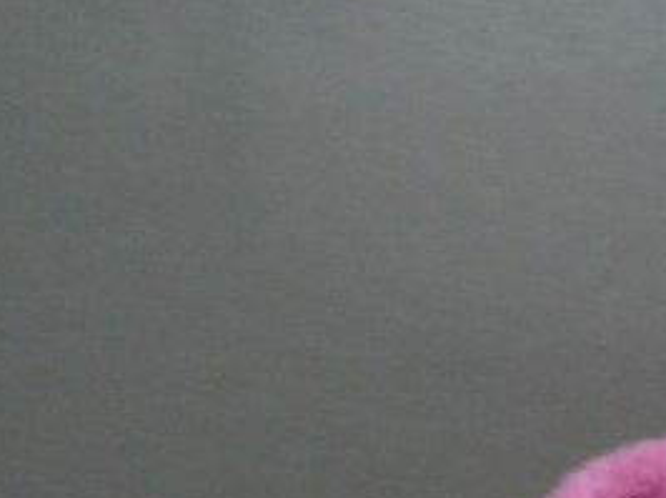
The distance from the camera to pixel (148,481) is 18.8 centimetres.
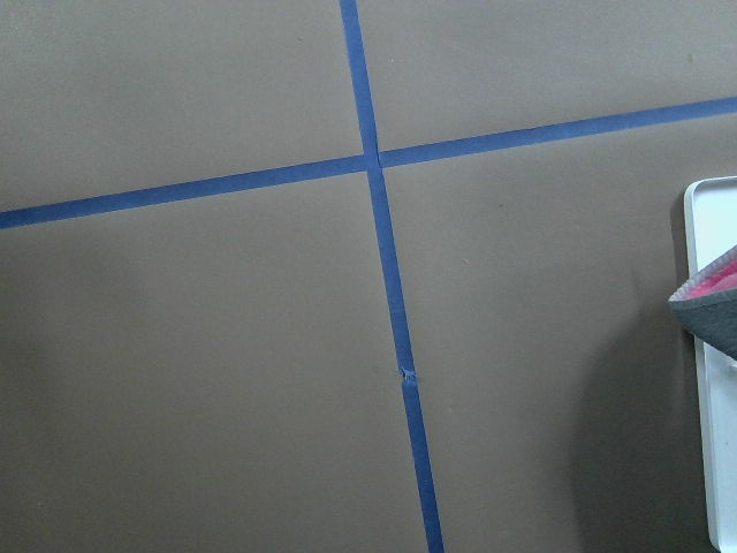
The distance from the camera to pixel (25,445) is 32.5 centimetres.
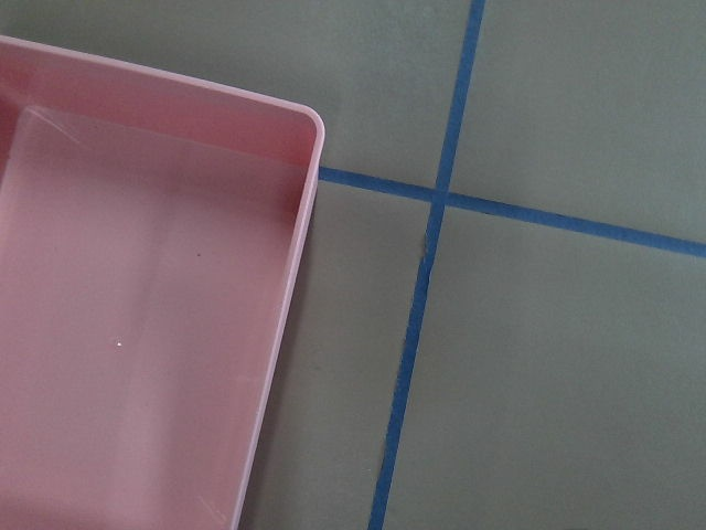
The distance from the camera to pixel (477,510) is 36.5 centimetres.
